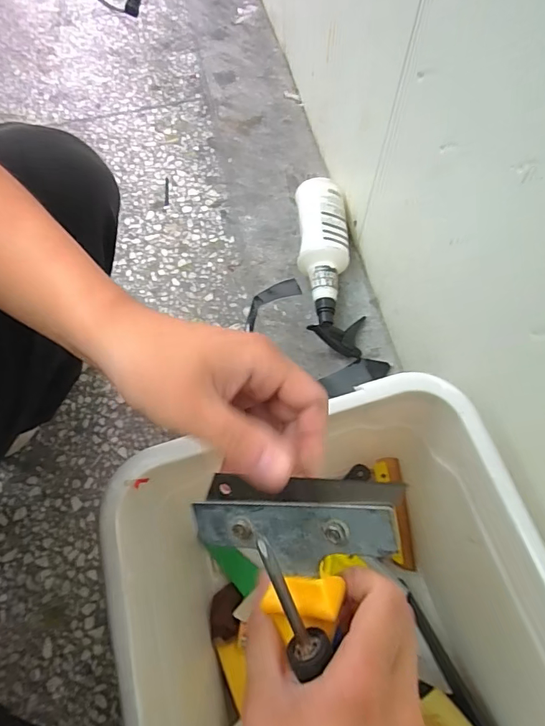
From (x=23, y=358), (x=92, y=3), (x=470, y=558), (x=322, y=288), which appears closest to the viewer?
(x=23, y=358)

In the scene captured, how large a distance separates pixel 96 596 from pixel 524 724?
0.49 metres

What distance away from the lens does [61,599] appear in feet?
1.94

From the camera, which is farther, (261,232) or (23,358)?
(261,232)

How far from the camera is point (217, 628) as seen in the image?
53.6 centimetres

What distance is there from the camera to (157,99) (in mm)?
963

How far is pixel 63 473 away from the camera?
0.65 metres

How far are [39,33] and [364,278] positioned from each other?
3.556 ft

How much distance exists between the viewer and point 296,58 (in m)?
0.87

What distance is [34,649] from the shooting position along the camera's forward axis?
22.44 inches

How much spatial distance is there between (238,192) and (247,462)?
2.451ft

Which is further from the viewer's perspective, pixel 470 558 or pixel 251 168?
pixel 251 168

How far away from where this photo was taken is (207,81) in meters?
0.98

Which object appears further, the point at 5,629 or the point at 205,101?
the point at 205,101

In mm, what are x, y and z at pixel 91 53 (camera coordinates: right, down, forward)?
(-443, -759, 1039)

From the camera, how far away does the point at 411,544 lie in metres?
0.58

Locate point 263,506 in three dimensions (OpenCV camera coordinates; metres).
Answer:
(-0.004, 0.068, 0.223)

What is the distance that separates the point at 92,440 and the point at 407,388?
474 mm

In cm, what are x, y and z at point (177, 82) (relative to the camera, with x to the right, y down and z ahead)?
(-21.9, -64.7, 98.2)

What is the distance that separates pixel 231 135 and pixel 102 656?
907mm

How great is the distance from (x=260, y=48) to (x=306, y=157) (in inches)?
15.38

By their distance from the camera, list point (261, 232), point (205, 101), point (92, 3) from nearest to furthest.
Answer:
point (261, 232) → point (205, 101) → point (92, 3)

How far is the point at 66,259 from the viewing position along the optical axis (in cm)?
23.1
